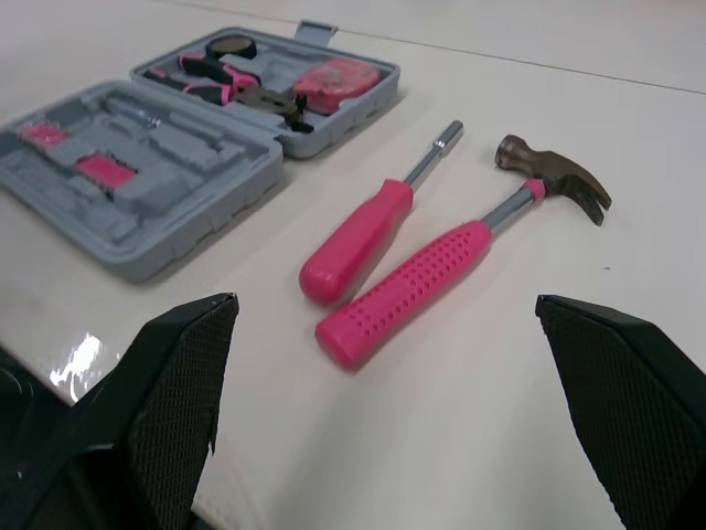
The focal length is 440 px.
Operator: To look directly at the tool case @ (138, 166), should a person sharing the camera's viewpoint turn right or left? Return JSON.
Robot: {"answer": "left"}
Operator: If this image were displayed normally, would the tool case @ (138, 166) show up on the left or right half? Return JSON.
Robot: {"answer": "left"}
